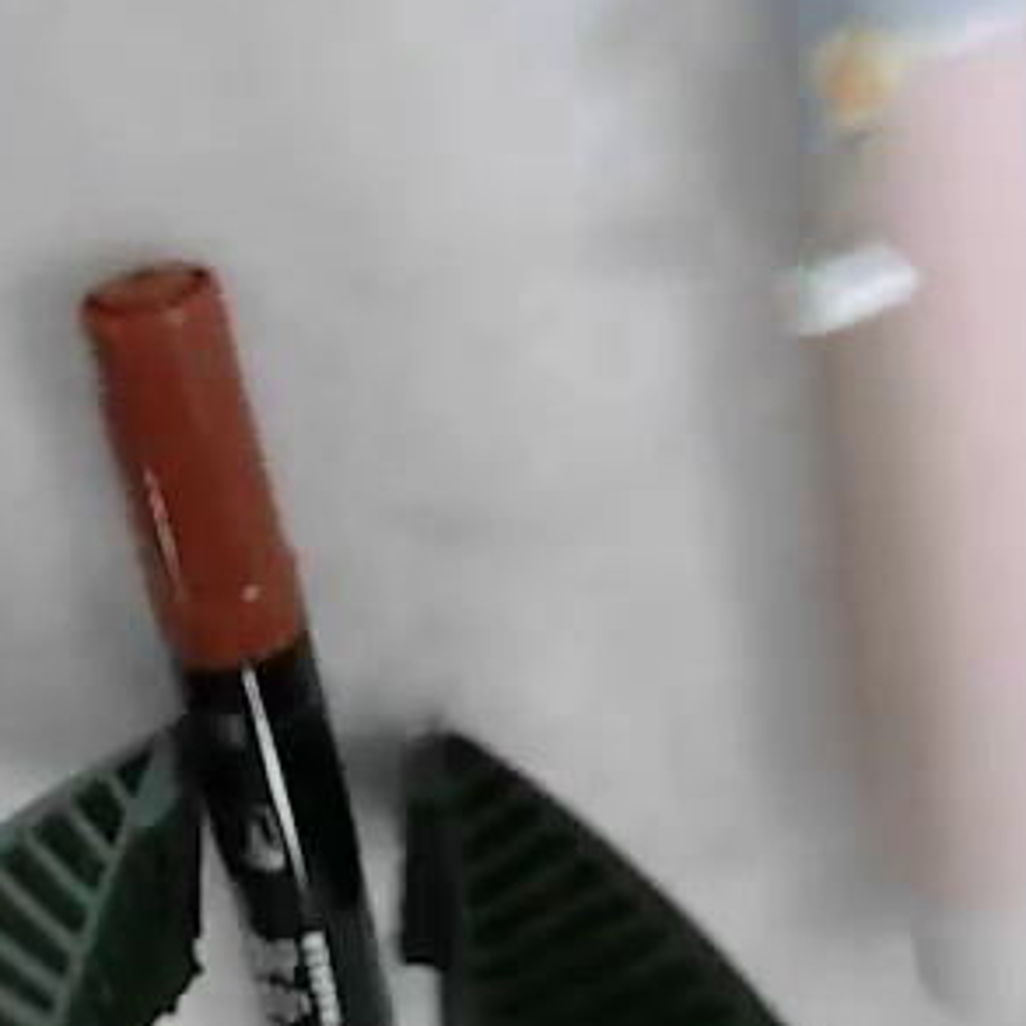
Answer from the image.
1. If this camera image were flipped horizontally twice, which side of the pink-and-blue pen @ [926, 351] would the red-brown cap @ [194, 467] be on: right or left?
left
2. From the camera's view, which side of the pink-and-blue pen @ [926, 351] should I push, left or right, to slide it away from the red-brown cap @ [194, 467]?
left
